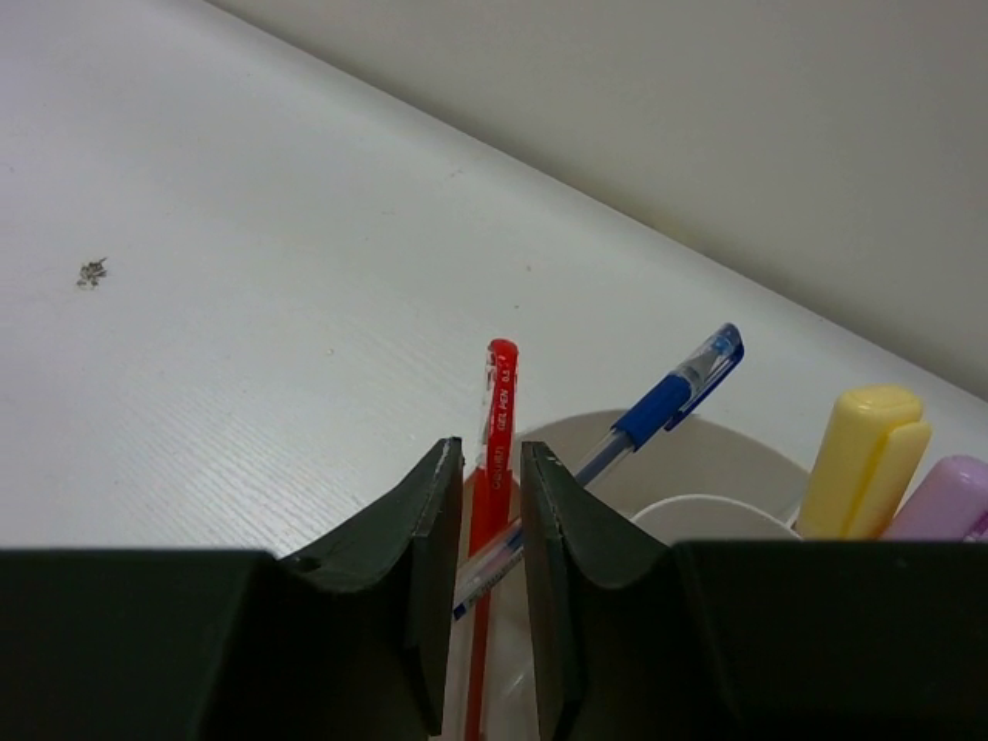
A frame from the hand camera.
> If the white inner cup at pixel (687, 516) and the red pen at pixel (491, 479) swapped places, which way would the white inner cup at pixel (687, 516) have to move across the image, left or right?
Left.
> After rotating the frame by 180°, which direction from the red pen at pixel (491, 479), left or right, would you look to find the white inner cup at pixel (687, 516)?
Left.
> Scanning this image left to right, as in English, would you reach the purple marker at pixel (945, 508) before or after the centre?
After.
